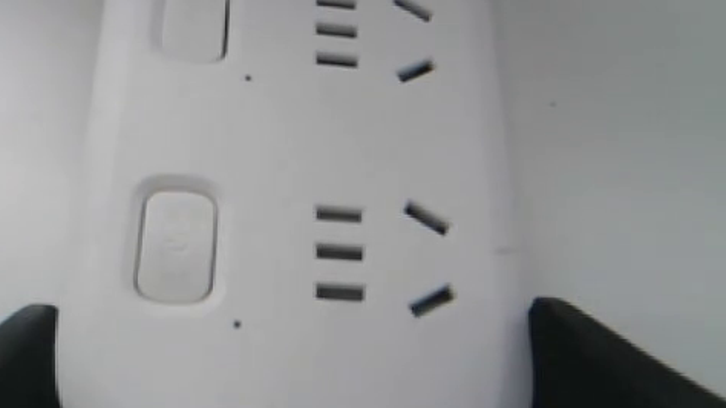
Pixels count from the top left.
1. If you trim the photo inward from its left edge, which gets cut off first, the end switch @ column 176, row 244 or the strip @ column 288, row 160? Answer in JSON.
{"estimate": "the end switch"}
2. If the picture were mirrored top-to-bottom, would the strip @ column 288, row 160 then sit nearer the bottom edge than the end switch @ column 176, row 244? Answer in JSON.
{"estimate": "yes"}
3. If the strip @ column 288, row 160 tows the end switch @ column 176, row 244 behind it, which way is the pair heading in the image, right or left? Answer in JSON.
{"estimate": "right"}
